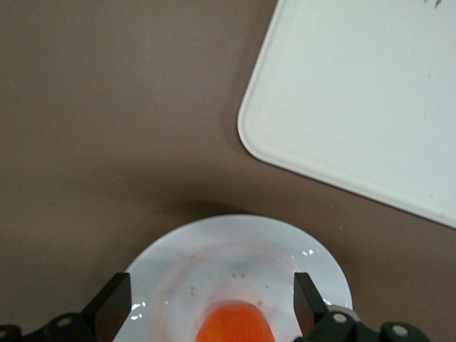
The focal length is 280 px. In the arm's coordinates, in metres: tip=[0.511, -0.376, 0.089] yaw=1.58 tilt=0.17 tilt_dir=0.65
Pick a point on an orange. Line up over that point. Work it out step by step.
Orange: at (234, 323)
Going straight down, the gripper lands at: (208, 223)
Gap right in the image ≈ 0.019 m
Gap up in the image ≈ -0.087 m
Image right, in the arm's axes = (cos(yaw), sin(yaw)) = (cos(1.58), sin(1.58)) = (-0.009, 1.000)
Image up, in the arm's axes = (-sin(yaw), cos(yaw)) = (-1.000, -0.009)
Move = gap right × image right + gap up × image up = 0.019 × (-0.009, 1.000) + (-0.087) × (-1.000, -0.009) = (0.087, 0.020) m
Target = tip + move = (0.511, -0.376) + (0.087, 0.020) = (0.598, -0.356) m
Distance to move = √(0.087² + 0.020²) = 0.089 m
Lined up before moving (within 0.02 m)? 0.089 ≥ 0.02, so no
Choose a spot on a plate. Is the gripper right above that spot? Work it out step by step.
Plate: at (171, 256)
Going straight down, the gripper lands at: (208, 223)
Gap right in the image ≈ -0.035 m
Gap up in the image ≈ -0.033 m
Image right, in the arm's axes = (cos(yaw), sin(yaw)) = (cos(1.58), sin(1.58)) = (-0.009, 1.000)
Image up, in the arm's axes = (-sin(yaw), cos(yaw)) = (-1.000, -0.009)
Move = gap right × image right + gap up × image up = -0.035 × (-0.009, 1.000) + (-0.033) × (-1.000, -0.009) = (0.033, -0.035) m
Target = tip + move = (0.511, -0.376) + (0.033, -0.035) = (0.544, -0.411) m
Distance to move = √(0.033² + (-0.035)²) = 0.048 m
Lined up (within 0.02 m)? 0.048 ≥ 0.02, so no
